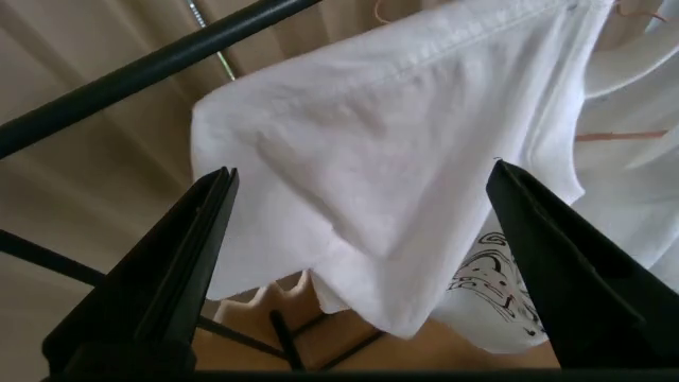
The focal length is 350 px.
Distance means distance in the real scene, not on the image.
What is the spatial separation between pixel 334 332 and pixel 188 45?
47.50 inches

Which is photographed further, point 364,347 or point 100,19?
point 364,347

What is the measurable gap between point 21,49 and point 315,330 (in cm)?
116.2

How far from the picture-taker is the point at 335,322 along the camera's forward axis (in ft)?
4.30

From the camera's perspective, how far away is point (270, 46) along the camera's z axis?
2.076 feet

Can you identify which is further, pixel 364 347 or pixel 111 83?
pixel 364 347

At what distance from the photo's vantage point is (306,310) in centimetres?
136.7

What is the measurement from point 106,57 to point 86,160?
20.8 cm

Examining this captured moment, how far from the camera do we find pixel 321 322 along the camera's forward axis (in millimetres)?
1323

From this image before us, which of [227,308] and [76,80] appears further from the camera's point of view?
[227,308]

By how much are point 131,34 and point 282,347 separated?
1135 mm

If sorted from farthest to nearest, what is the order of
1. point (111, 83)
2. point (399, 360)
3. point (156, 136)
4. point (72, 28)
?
point (399, 360) > point (156, 136) > point (72, 28) > point (111, 83)

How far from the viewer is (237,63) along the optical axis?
633 mm

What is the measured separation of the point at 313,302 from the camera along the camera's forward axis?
1.38m

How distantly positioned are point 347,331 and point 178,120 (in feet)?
3.19

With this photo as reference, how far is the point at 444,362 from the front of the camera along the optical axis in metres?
1.15

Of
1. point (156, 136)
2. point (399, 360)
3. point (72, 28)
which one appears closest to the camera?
point (72, 28)

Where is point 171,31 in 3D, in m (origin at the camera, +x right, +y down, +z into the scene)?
(-0.269, -0.260, 0.561)

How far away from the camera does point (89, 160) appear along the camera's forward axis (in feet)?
2.13

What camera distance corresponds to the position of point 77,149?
2.050ft

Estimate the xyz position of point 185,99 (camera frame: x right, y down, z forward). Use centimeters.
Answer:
(-28.0, -17.0, 63.9)

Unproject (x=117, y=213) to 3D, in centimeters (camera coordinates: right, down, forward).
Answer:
(-49.2, 5.2, 77.1)

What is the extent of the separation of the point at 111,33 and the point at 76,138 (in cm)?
20.4
